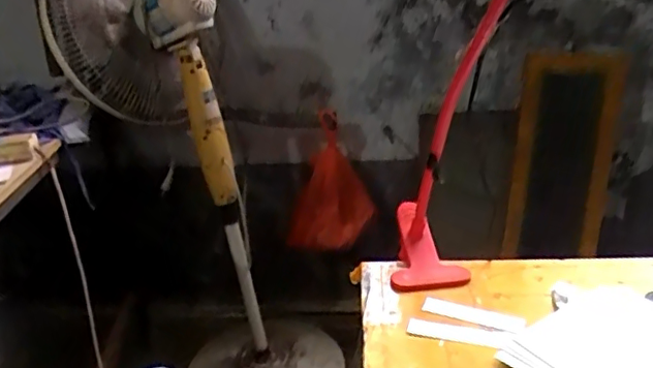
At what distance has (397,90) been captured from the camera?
1405mm

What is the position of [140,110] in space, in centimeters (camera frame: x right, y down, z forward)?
(-36.7, -14.5, 115.5)

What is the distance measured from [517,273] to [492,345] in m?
0.113

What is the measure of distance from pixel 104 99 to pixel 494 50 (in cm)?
82.5

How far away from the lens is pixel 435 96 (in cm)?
142.4

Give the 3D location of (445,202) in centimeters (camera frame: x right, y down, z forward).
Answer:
(31.7, 4.8, 156.0)

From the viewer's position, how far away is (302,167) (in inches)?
60.29

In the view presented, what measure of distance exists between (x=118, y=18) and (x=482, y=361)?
3.325 feet

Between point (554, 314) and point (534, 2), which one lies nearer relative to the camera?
point (554, 314)

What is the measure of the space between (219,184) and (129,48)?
333 millimetres

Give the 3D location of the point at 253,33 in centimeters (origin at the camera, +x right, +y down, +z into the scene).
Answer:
(-18.0, -37.2, 145.2)

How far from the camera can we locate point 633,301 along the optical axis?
0.494 meters

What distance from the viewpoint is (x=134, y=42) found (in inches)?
46.16

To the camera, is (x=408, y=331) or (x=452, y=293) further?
(x=452, y=293)

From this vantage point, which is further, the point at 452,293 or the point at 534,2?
the point at 534,2

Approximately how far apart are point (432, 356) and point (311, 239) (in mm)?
1125

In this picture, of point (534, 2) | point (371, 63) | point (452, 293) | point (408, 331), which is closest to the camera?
point (408, 331)

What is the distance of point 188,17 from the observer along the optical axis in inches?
44.03

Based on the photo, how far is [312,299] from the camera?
64.67 inches

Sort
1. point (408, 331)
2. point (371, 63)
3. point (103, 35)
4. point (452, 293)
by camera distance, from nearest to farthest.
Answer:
point (408, 331) → point (452, 293) → point (103, 35) → point (371, 63)

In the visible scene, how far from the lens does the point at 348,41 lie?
145.5 cm

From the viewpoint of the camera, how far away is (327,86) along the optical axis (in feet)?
4.963

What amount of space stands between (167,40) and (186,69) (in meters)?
0.067
